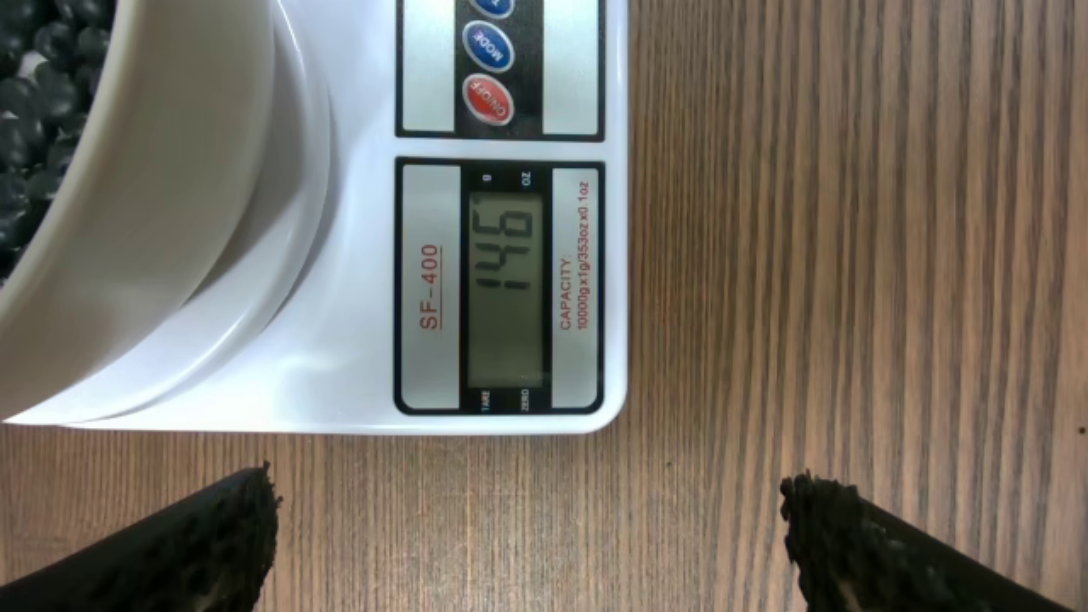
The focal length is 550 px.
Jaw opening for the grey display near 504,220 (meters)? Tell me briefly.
About 0.019m.
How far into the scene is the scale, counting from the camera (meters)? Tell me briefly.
0.146m from the camera.
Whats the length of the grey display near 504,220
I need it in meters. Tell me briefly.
Maybe 0.051m.
